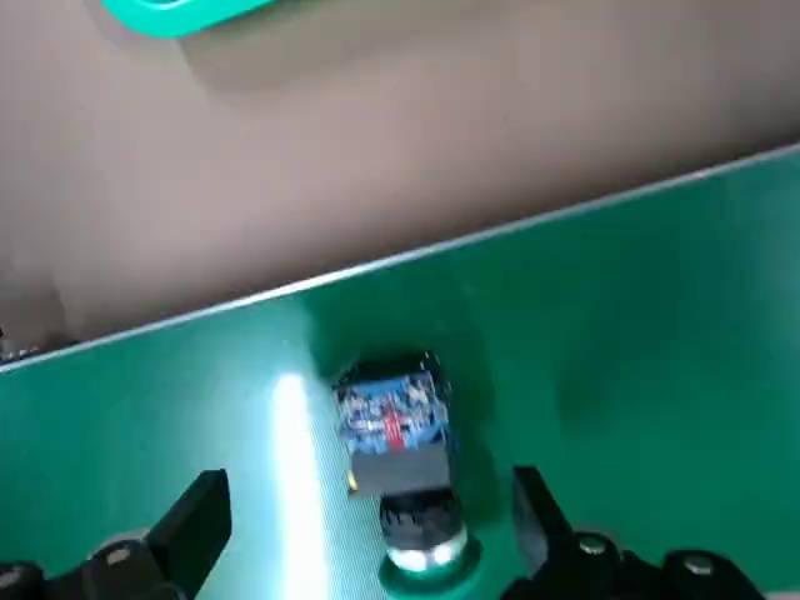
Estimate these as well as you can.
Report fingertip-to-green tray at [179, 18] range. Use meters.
0.202 meters
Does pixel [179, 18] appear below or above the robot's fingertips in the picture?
above
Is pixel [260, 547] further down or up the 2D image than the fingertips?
down
